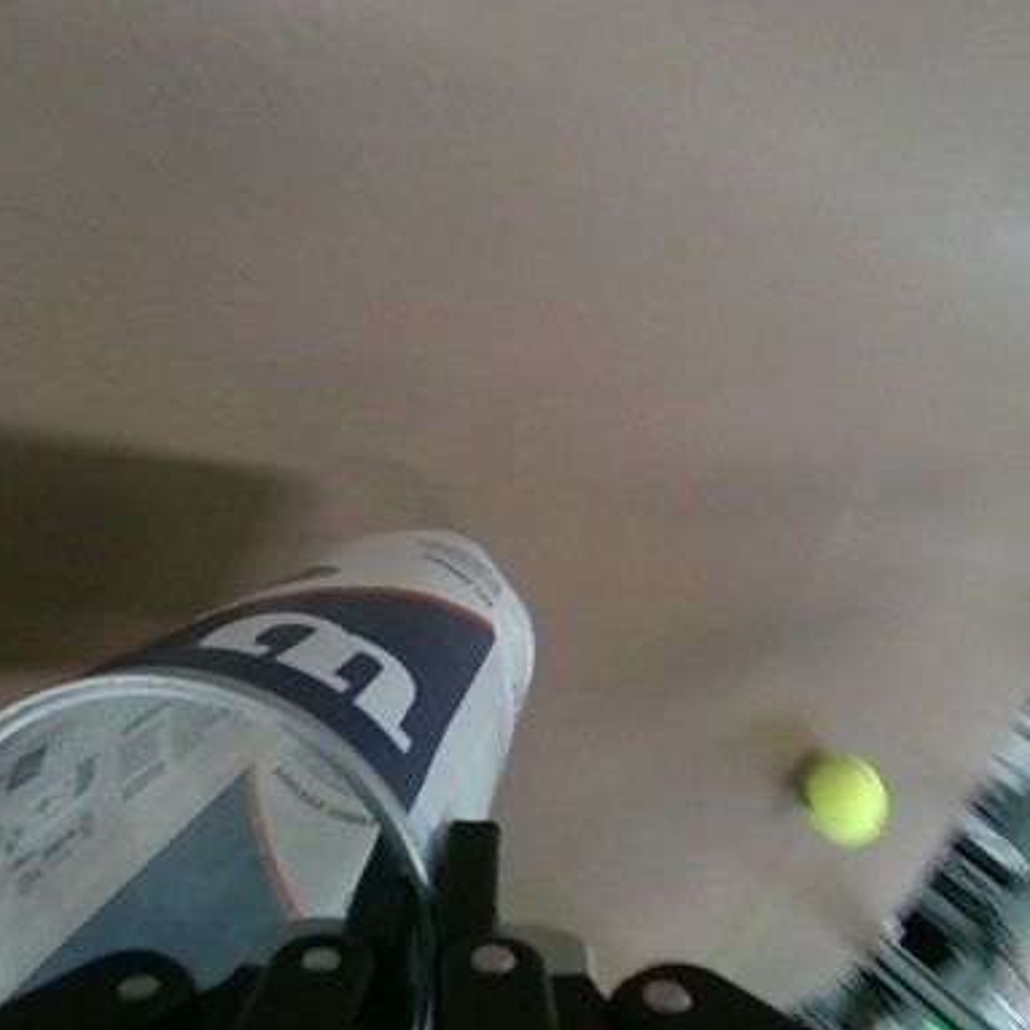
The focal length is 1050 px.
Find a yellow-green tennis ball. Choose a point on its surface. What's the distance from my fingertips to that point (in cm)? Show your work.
Where the fingertips would meet: at (435, 922), depth ≈ 16.4 cm
Yellow-green tennis ball: at (843, 791), depth ≈ 81.5 cm
Ahead = object depth − fingertip depth = 81.5 − 16.4 = 65.1 cm
Right of the fingertips ≈ 27.9 cm
Down from the fingertips ≈ 14.5 cm
Straight-line distance = √(ahead² + right² + down²) = √(65.1² + 27.9² + 14.5²) = 72.3 cm
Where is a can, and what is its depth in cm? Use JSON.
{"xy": [184, 800], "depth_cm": 21.3}
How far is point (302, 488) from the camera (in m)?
0.351
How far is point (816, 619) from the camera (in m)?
0.701
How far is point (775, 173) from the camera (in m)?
0.436
